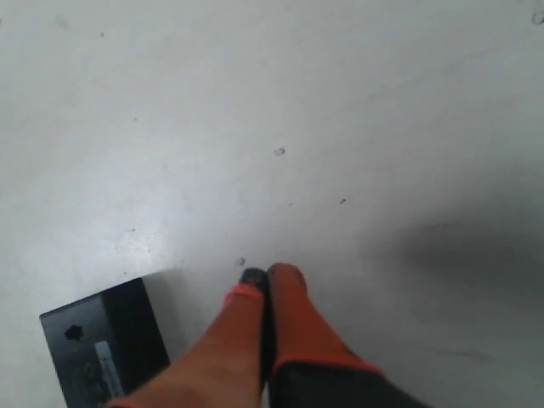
The black network box at column 104, row 340 is the target. How far do I shift sideways and vertically to align?

Correction is 7.1 cm to the left and 5.5 cm down.

How deep is the black network box at column 104, row 340 relative to the fingertips, in the gripper's pointing direction?

Around 4.8 cm forward.

